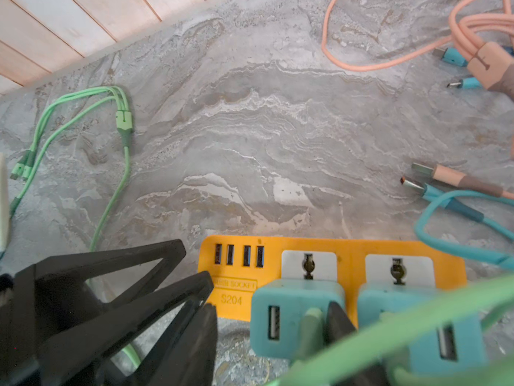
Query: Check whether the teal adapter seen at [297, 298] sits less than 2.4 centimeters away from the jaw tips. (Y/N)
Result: Y.
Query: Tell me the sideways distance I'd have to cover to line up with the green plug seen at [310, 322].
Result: 0.013 meters to the right.
